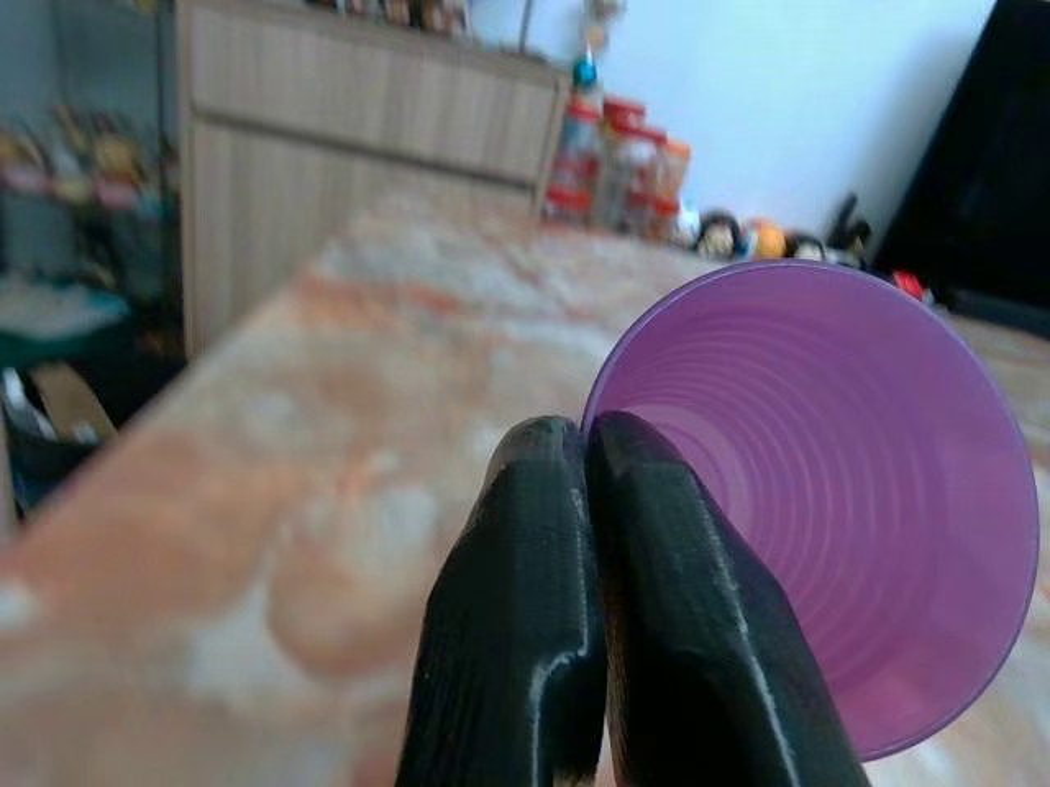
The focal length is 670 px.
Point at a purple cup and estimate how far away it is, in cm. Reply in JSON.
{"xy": [850, 435], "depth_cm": 13.3}
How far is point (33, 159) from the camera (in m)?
1.276
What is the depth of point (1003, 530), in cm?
10.5
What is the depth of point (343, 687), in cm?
18.5
